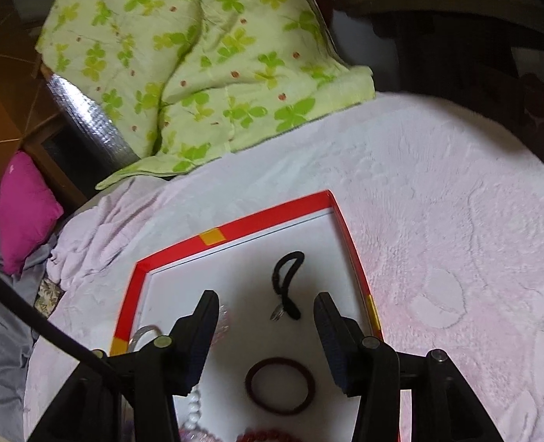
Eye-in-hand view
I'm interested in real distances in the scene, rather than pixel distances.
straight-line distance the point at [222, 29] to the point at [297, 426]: 82.7 cm
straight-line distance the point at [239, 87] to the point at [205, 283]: 52.3 cm
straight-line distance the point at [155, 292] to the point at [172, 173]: 34.9 cm
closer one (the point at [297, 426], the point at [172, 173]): the point at [297, 426]
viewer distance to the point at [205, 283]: 24.4 cm
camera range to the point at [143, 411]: 4.1 cm
